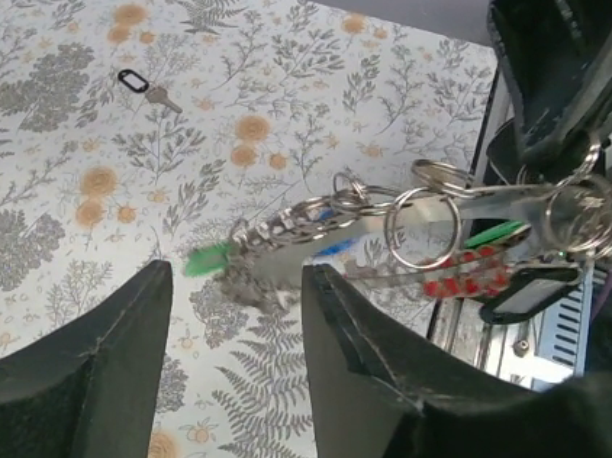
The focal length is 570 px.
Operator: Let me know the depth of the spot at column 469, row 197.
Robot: approx. 17.2 cm
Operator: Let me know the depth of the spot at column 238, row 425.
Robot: approx. 47.4 cm
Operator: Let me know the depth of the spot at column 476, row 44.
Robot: approx. 80.2 cm
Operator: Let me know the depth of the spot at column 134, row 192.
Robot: approx. 58.6 cm
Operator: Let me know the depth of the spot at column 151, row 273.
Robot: approx. 13.0 cm
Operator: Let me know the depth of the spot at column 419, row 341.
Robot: approx. 9.7 cm
